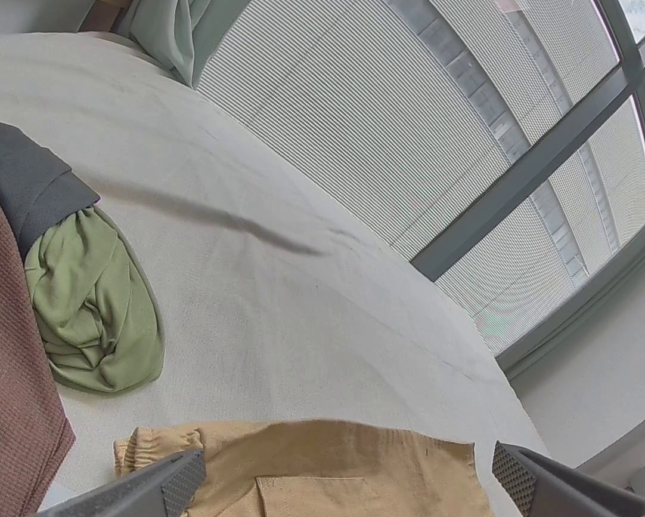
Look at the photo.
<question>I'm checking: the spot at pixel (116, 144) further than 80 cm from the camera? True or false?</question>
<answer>False.</answer>
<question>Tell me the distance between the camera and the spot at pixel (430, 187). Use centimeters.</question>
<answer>131.9</answer>
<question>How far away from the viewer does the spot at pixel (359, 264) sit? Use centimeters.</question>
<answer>74.6</answer>
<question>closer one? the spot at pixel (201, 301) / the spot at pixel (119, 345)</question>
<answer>spot at pixel (119, 345)</answer>
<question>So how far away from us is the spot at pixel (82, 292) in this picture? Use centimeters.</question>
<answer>17.2</answer>
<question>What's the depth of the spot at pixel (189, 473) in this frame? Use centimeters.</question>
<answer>7.5</answer>
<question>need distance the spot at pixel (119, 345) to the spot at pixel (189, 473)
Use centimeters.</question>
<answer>13.6</answer>
